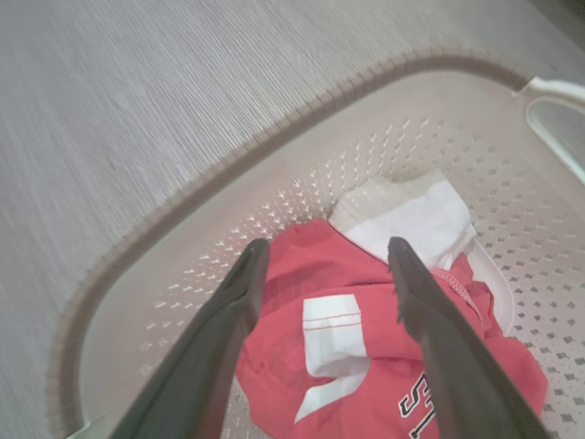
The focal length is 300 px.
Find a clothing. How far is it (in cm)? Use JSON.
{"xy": [414, 209], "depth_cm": 25.1}
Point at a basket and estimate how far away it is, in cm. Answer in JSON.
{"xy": [557, 165], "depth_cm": 17.0}
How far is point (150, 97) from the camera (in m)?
0.343
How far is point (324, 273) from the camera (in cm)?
19.8
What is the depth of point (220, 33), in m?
0.366
